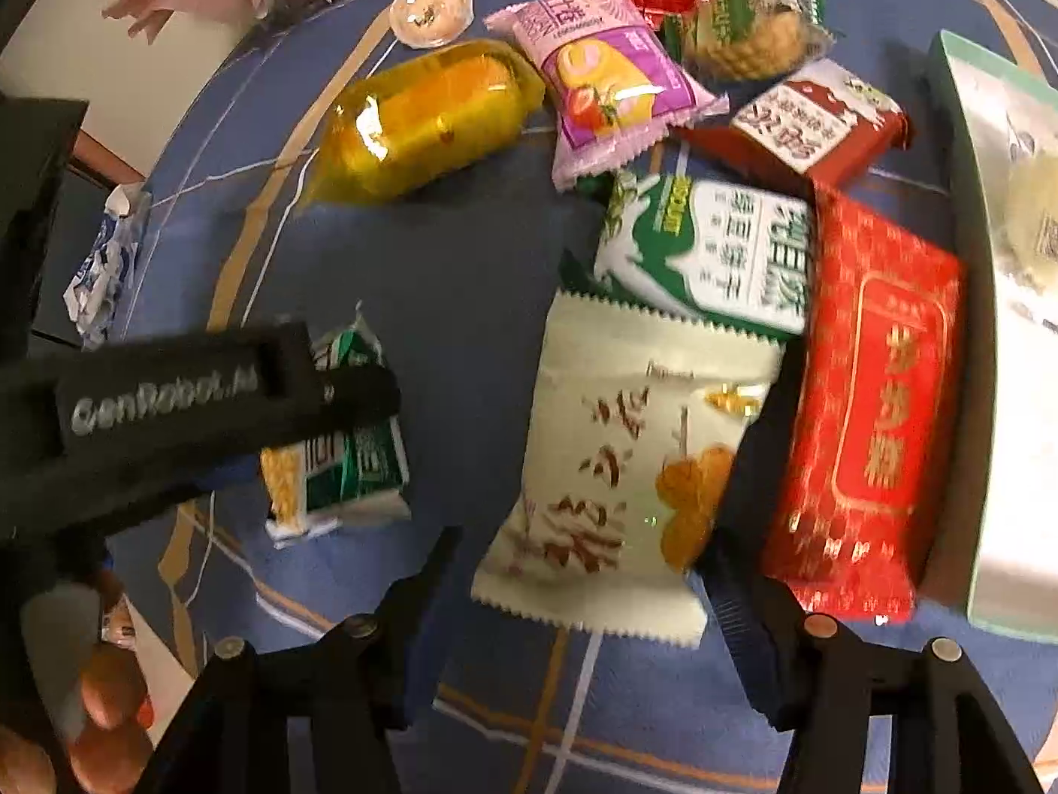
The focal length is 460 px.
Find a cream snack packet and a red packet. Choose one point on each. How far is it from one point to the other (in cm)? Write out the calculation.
Cream snack packet: pixel (645, 407), depth ~ 11.1 cm
Red packet: pixel (849, 540), depth ~ 9.3 cm
Offset across the image ~ 5.7 cm
Depth offset = 11.1 - 9.3 = 1.8 cm
Straight-line distance = sqrt(offset across the image**2 + depth offset**2) = sqrt(5.7**2 + 1.8**2) = 6.0 cm
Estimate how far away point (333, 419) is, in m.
0.111
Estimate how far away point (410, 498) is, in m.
0.142
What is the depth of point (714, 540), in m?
0.103
